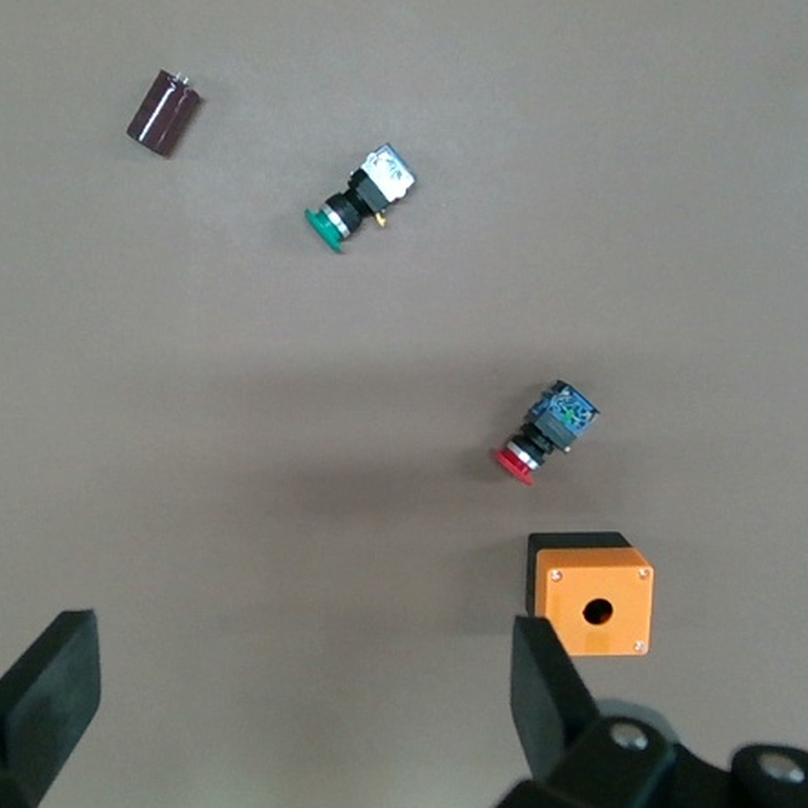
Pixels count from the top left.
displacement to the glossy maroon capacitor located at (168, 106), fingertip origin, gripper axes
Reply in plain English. Shift 11.7 cm left, 20.6 cm up and 35.0 cm forward.
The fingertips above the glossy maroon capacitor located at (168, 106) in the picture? No.
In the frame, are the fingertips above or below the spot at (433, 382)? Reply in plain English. In the frame, the fingertips are below the spot at (433, 382).
